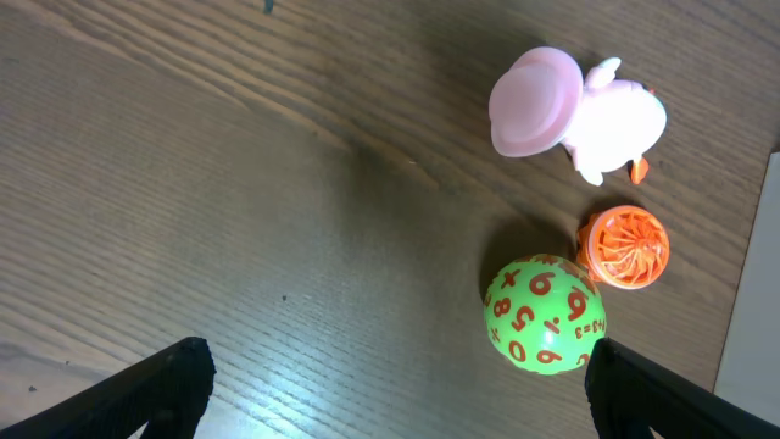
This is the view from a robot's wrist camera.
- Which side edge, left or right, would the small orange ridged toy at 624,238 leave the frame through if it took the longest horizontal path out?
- Left.
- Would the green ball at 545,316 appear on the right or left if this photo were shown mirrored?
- Left.
